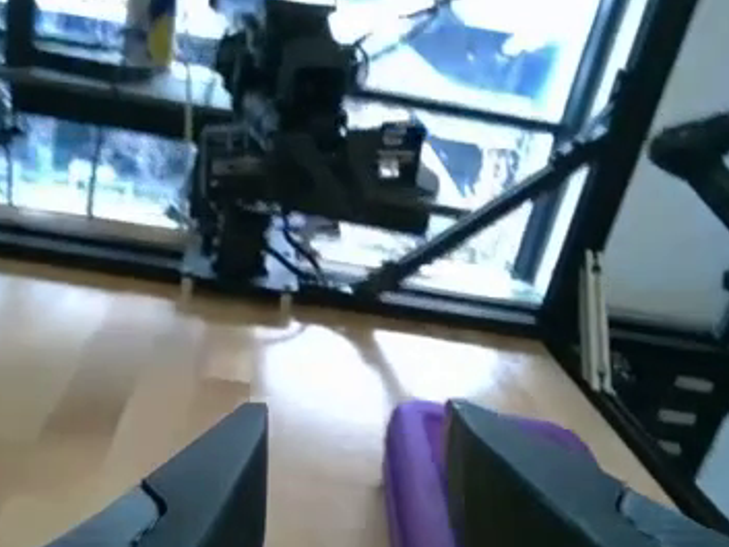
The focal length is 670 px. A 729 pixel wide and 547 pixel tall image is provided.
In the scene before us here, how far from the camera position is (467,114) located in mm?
3664

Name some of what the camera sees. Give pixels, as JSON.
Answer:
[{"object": "box", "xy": [445, 533]}]

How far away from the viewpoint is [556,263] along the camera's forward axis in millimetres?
791

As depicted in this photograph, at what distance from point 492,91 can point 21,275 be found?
329.2 cm

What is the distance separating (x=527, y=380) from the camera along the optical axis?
0.70 meters

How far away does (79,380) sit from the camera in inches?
19.67

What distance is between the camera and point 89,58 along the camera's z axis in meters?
1.04

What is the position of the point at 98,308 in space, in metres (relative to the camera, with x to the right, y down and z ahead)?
(-0.260, 0.034, 0.625)

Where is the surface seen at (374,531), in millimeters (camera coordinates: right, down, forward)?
(6, 164, 421)

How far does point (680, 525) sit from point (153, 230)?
2.680 ft

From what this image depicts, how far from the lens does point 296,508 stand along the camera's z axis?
423 millimetres

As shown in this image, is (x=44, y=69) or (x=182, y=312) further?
(x=44, y=69)

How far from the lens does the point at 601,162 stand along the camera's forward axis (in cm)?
73.9

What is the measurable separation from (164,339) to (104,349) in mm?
59

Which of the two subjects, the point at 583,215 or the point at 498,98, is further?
the point at 498,98

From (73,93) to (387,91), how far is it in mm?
2707

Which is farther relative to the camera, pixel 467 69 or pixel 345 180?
pixel 467 69

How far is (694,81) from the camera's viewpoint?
2533mm
